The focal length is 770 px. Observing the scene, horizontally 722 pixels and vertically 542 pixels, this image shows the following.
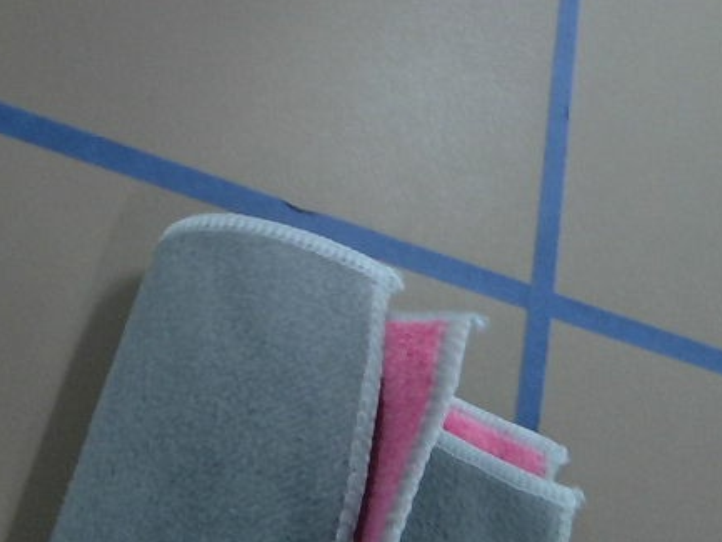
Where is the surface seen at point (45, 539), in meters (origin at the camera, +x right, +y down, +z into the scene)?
(-0.085, 0.073, 0.205)

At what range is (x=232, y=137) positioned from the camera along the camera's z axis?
258mm

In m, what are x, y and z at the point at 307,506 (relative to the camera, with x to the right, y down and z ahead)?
(-0.013, 0.056, 0.184)

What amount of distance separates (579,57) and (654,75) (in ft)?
0.129

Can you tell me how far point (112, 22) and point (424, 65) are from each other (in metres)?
0.117

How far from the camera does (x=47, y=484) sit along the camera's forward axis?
0.208 metres

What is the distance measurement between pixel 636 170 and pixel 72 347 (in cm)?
23.2

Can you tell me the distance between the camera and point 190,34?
261 millimetres

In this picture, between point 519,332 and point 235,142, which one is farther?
point 519,332

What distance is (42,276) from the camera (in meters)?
0.221

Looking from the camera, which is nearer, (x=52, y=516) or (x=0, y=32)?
(x=52, y=516)

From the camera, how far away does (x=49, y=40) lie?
0.241 m

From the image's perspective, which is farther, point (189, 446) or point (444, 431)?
point (444, 431)

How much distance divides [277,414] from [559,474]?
0.124 metres

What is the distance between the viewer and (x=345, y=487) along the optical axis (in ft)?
0.610

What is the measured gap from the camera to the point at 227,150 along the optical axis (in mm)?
255

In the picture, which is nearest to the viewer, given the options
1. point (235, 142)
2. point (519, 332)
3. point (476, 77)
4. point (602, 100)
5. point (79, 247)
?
point (79, 247)

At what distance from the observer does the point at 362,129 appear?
0.279 meters

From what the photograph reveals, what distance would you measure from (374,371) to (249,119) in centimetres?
11.0

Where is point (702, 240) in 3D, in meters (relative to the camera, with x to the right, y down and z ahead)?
(0.141, -0.013, 0.330)

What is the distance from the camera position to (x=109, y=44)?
24.8cm

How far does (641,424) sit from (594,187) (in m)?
0.093

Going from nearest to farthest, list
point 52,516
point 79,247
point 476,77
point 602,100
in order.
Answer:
point 52,516, point 79,247, point 476,77, point 602,100
